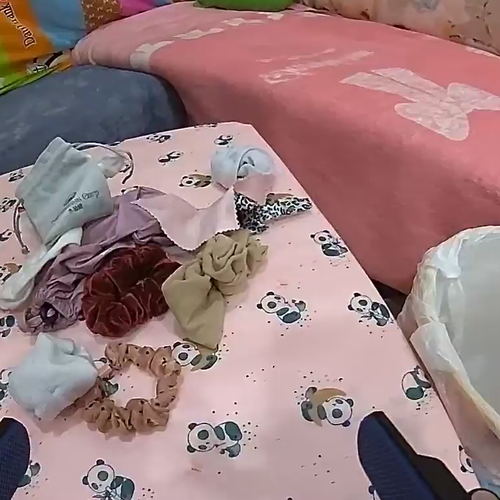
Prompt: Someone meant to say 'the left one' of the spotted tan scrunchie @ (143, 415) and the grey pouch, as the camera sees them, but said 'the right one' by mistake. Which did they intend, the spotted tan scrunchie @ (143, 415) or the grey pouch?
Response: the grey pouch

Prompt: In a mirrored, selfie-style preview of this shot, which way from the grey pouch is the spotted tan scrunchie @ (143, 415): right or left?
Response: left

